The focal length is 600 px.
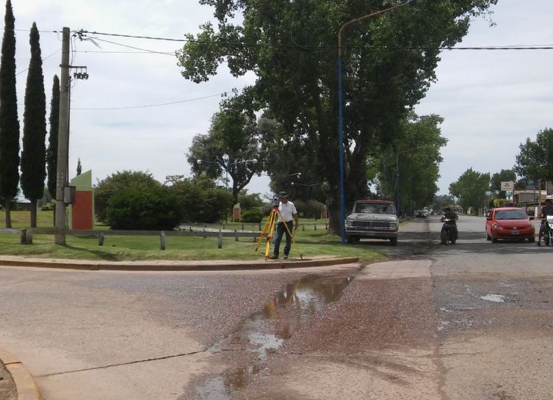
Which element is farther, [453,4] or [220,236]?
[453,4]

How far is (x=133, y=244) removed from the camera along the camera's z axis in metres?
21.1

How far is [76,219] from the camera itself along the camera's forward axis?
87.9 feet

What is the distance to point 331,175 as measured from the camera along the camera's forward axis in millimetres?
31422

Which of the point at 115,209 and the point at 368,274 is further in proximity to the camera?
the point at 115,209

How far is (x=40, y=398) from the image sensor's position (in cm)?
468

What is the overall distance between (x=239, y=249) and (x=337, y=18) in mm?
14431

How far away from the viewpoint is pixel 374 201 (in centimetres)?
2593

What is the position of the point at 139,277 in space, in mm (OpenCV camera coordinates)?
(-2840, 1604, 12353)

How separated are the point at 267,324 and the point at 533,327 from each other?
317cm

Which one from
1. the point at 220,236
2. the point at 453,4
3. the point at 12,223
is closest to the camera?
the point at 220,236

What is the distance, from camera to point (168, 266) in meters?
13.9

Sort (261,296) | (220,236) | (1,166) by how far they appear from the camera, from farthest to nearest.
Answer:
(1,166), (220,236), (261,296)

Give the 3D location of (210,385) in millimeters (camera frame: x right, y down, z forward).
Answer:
(-561, 1578, 5046)

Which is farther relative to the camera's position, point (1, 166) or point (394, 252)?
point (1, 166)

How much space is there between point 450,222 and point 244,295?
56.2 ft

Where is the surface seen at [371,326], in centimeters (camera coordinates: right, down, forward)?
(117, 154, 727)

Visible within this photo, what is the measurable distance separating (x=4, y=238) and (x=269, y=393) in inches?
736

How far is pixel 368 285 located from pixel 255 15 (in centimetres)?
1990

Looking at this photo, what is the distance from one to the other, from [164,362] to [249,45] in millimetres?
24683

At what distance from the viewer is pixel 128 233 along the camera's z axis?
23.8m

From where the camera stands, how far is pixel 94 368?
5.58 metres

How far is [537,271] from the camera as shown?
1264cm
